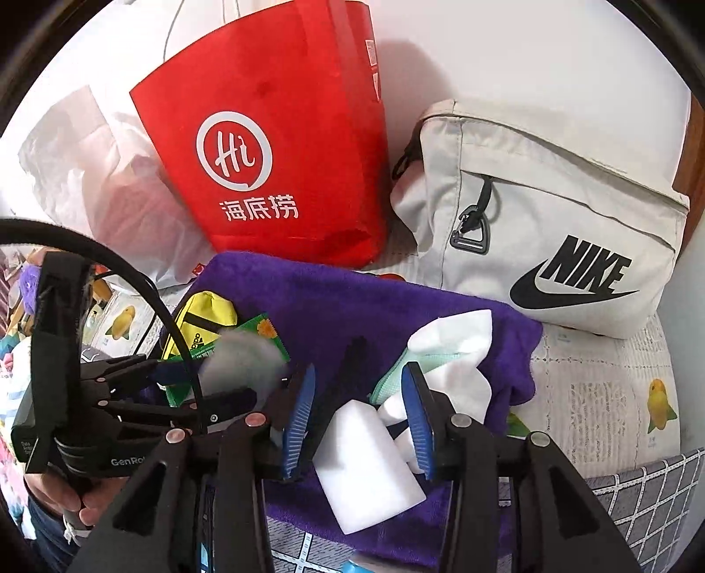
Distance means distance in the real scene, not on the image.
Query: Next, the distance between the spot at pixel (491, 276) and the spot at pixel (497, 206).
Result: About 5.9 cm
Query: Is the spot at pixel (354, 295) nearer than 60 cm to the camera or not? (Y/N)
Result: Y
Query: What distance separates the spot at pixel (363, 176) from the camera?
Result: About 20.7 cm
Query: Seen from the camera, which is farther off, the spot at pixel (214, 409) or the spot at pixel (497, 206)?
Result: The spot at pixel (497, 206)
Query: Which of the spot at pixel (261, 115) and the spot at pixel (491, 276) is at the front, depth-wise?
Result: The spot at pixel (261, 115)
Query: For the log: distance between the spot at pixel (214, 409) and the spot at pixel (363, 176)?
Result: About 20.3 cm
